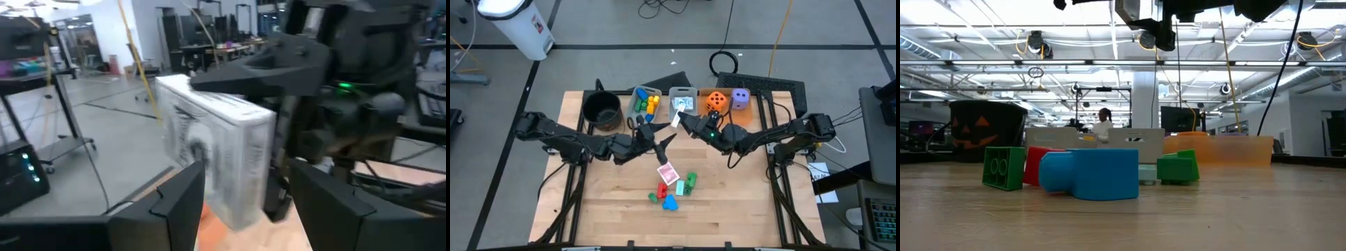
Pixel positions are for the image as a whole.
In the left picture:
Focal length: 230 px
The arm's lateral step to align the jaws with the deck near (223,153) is 1 centimeter to the left.
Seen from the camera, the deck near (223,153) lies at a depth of 11 centimeters.
